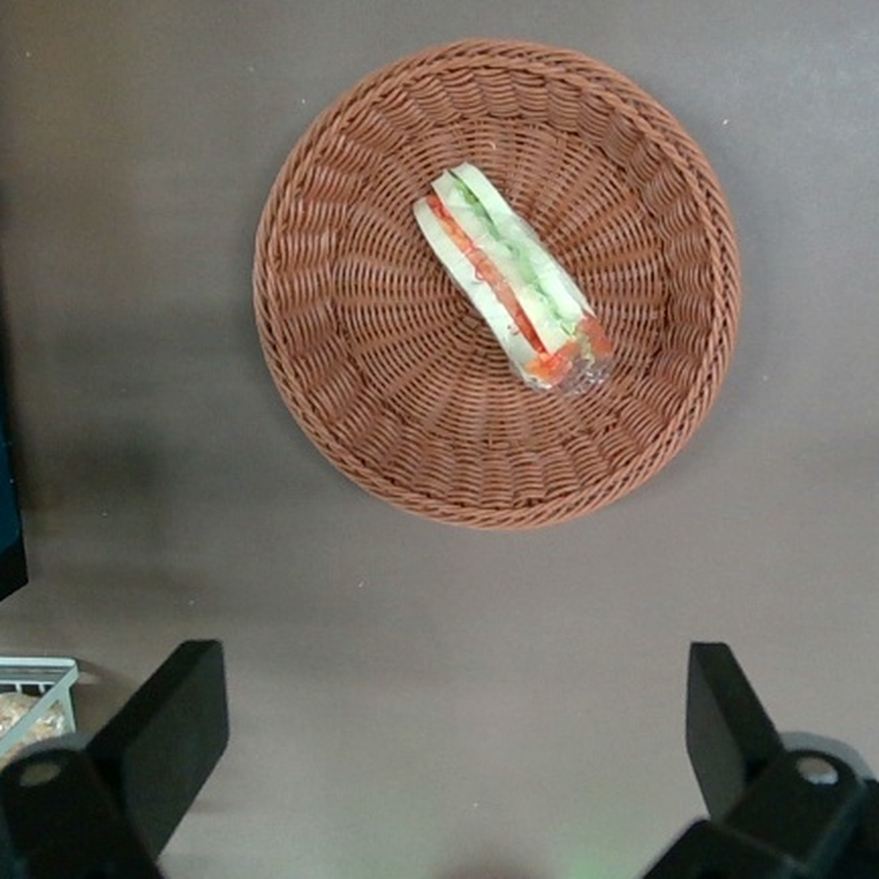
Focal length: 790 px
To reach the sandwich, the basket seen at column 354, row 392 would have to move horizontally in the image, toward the right.
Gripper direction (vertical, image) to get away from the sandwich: down.
